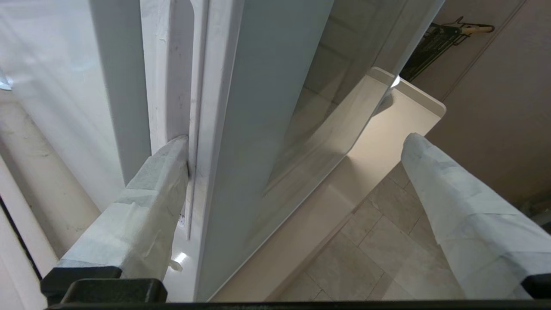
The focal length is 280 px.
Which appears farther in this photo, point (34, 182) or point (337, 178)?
point (337, 178)

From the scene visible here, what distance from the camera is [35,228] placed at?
31.5 cm

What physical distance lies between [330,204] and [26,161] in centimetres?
43.0

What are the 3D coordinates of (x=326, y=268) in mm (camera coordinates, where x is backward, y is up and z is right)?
(-1391, -543, 252)

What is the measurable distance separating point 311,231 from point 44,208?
1.106 feet

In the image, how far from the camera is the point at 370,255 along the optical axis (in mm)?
1502

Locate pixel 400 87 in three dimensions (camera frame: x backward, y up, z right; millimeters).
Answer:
(-784, 200, 350)

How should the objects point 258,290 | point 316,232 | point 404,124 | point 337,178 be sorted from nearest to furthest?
point 258,290 < point 316,232 < point 337,178 < point 404,124

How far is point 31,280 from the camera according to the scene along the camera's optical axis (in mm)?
265

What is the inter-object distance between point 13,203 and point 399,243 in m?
1.70

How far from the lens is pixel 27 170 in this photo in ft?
1.18

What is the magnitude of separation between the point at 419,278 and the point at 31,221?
1.68 meters

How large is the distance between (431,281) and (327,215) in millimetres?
1407

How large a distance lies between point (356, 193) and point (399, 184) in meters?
1.63

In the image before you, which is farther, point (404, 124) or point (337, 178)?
point (404, 124)

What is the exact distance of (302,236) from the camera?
39.4 centimetres

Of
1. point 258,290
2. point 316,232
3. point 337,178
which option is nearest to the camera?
point 258,290

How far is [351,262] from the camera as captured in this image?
1444 mm

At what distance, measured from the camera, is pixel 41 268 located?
0.950ft

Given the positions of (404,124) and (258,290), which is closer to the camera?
(258,290)

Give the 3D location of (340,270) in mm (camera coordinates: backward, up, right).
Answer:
(-1397, -558, 322)

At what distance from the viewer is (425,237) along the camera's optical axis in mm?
1678

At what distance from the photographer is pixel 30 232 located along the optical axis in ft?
1.02
